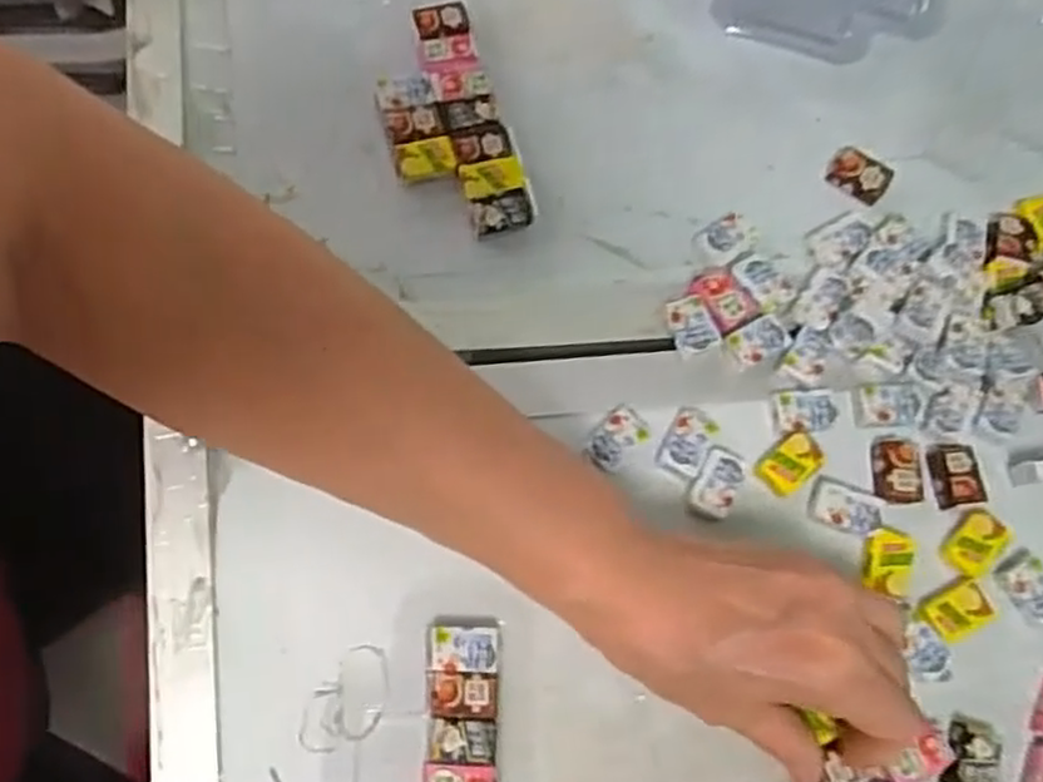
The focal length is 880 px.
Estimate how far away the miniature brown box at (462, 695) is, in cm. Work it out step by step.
Endpoints: (427, 694), (498, 697)
Real size ≈ 2.7 cm
Size in the image = √((498 - 427)² + (697 - 694)²) = 71 px
Distance = focal length × real size / size in the image = 880 × 2.7 / 71 = 33.5 cm
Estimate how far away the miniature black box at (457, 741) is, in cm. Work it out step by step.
Endpoints: (426, 740), (497, 743)
Real size ≈ 2.6 cm
Size in the image = √((497 - 426)² + (743 - 740)²) = 71 px
Distance = focal length × real size / size in the image = 880 × 2.6 / 71 = 32.2 cm
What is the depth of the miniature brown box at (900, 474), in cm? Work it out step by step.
Endpoints: (897, 437), (897, 504)
Real size ≈ 2.8 cm
Size in the image = 504 - 437 = 67 px
Distance = focal length × real size / size in the image = 880 × 2.8 / 67 = 36.8 cm
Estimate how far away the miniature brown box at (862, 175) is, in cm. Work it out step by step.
Endpoints: (831, 158), (887, 190)
Real size ≈ 2.9 cm
Size in the image = √((887 - 831)² + (190 - 158)²) = 64 px
Distance = focal length × real size / size in the image = 880 × 2.9 / 64 = 39.9 cm
